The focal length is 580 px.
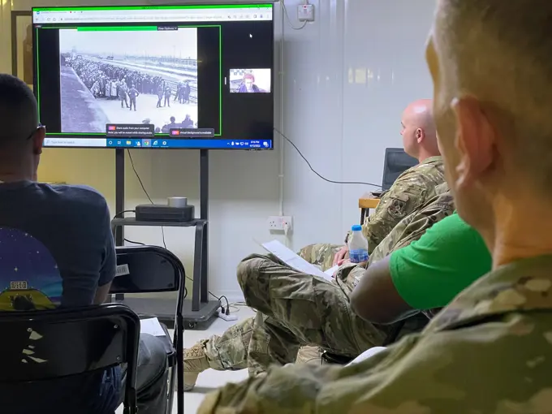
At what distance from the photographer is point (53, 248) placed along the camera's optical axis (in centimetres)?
117

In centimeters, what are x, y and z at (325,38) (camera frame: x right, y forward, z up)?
(30, 359, 104)

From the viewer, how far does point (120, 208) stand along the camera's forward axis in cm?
355

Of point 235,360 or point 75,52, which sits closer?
point 235,360

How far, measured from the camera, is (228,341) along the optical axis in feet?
7.13

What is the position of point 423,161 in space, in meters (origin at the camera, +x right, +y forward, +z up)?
(0.52, 2.07, 0.16)

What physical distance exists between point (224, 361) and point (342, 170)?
1.80 meters

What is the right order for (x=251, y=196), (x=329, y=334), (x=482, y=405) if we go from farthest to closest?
(x=251, y=196) > (x=329, y=334) > (x=482, y=405)

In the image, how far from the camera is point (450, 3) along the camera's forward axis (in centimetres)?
47

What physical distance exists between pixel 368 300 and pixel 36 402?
0.70 metres

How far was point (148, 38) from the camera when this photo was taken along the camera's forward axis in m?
3.38

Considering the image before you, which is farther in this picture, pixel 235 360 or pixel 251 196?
pixel 251 196

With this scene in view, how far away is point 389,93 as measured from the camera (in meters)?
3.59

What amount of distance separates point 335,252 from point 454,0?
2.39 metres

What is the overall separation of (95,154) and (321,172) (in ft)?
4.87

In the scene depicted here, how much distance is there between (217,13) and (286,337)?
2.16 metres

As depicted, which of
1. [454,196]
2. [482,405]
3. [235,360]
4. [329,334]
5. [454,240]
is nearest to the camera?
[482,405]

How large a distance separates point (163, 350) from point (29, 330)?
0.57 metres

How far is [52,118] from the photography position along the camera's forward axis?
3457 mm

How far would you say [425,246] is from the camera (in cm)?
112

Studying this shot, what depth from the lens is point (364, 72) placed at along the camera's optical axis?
360 centimetres

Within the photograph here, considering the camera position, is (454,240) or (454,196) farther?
(454,240)

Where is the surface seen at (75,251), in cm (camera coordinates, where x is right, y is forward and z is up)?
(-41, 119, -9)
